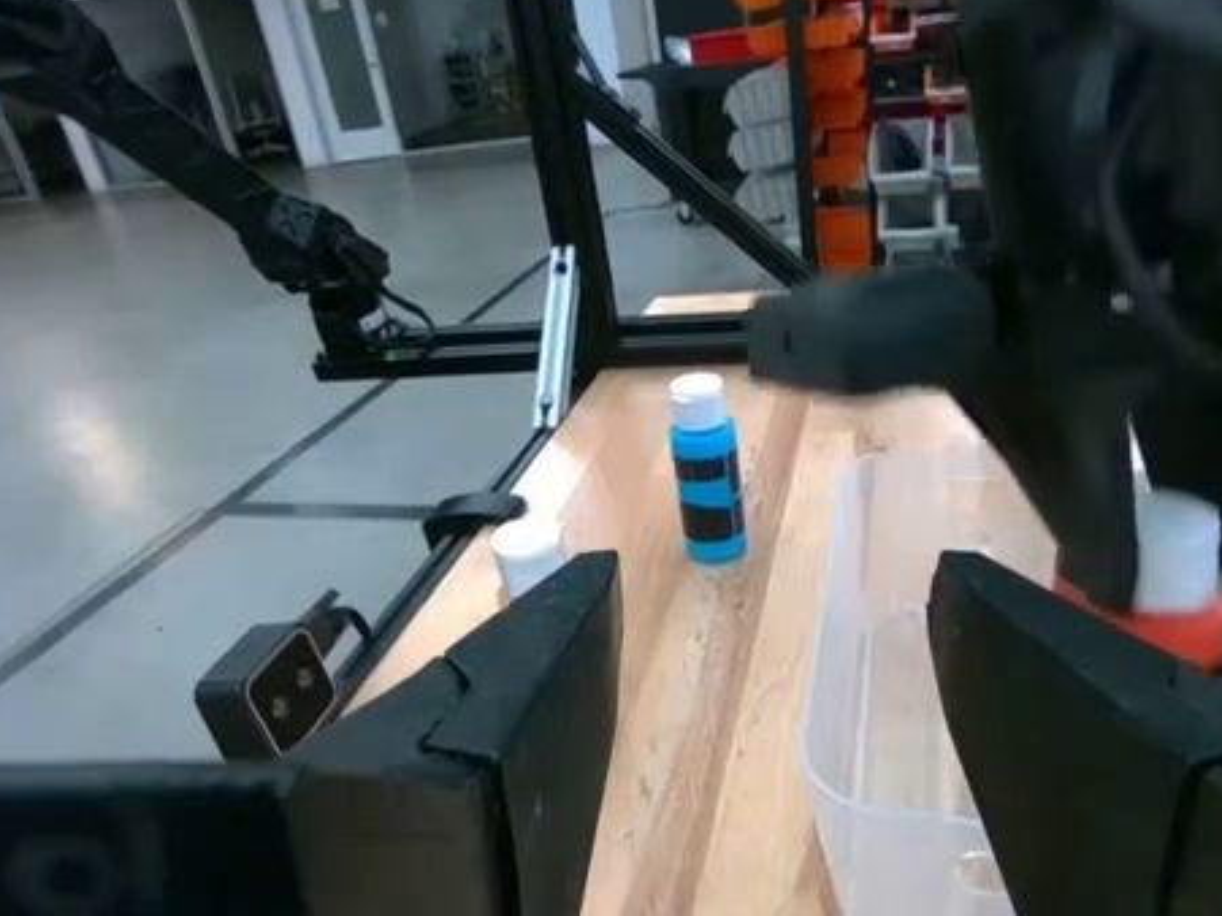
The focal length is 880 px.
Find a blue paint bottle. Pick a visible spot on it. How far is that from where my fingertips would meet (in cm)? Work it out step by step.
Where the fingertips would meet: pixel (771, 582), depth ≈ 10.9 cm
Blue paint bottle: pixel (703, 429), depth ≈ 45.5 cm
Forward = object depth − fingertip depth = 45.5 − 10.9 = 34.6 cm
Right of the fingertips ≈ -0.2 cm
Down from the fingertips ≈ -2.0 cm
Total distance = √(forward² + right² + down²) = √(34.6² + (-0.2)² + (-2.0)²) = 34.7 cm
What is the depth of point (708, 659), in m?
0.417
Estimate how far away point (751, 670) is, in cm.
40.6
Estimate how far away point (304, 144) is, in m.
5.309
